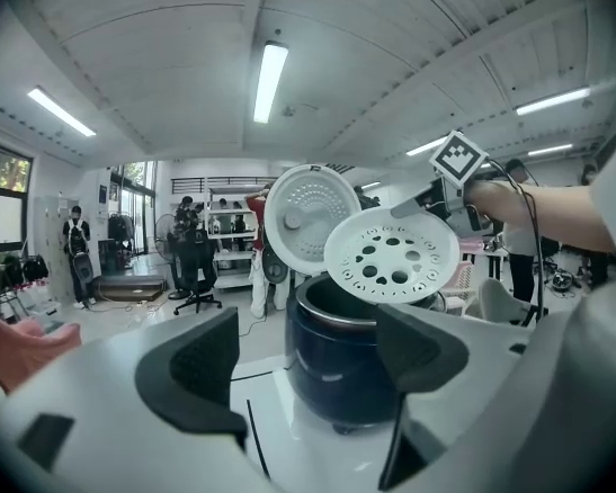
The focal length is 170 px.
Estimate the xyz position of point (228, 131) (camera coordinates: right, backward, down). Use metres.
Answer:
(-1.402, -2.375, -1.967)

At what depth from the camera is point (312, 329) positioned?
0.712 ft

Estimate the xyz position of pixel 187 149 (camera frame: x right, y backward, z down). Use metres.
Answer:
(-2.383, -2.580, -1.848)

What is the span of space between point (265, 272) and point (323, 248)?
1.711 meters

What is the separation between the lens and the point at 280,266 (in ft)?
6.916

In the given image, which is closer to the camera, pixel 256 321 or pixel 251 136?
pixel 256 321

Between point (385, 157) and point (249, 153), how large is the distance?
3508 millimetres

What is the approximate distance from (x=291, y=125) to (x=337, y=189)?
9.297 feet

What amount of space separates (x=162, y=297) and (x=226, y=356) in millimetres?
3427

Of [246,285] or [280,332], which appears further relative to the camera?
[246,285]

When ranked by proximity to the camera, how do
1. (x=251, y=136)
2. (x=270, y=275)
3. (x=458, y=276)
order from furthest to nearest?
(x=251, y=136) → (x=270, y=275) → (x=458, y=276)

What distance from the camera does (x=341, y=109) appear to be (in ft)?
6.883

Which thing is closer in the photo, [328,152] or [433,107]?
[433,107]

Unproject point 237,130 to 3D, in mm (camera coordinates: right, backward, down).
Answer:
(-1224, -2363, -1958)

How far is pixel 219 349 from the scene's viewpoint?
6.7 centimetres

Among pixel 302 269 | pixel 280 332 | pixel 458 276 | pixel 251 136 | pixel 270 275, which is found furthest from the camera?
pixel 251 136

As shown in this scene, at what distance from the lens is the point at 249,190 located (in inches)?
112.70

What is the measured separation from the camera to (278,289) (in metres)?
2.227

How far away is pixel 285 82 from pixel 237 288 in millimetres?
3235

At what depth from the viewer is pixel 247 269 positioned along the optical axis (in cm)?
327.4

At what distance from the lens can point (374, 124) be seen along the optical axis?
8.089ft

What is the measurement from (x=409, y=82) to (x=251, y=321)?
3.627 m

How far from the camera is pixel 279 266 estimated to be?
83.12 inches
